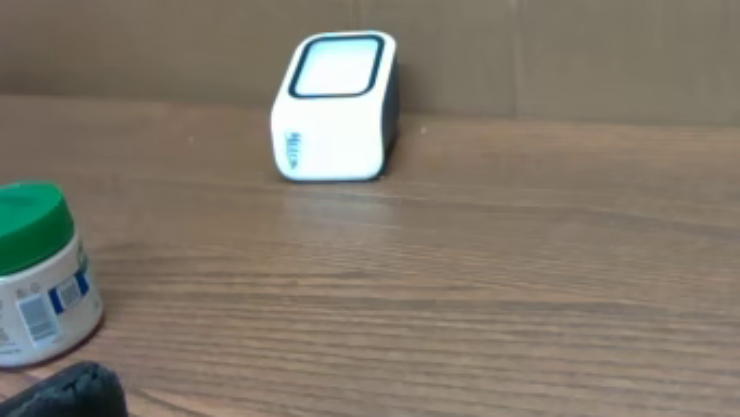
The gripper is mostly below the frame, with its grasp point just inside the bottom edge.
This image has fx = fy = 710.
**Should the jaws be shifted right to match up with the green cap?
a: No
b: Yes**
a

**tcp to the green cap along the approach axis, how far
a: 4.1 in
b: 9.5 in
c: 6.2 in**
b

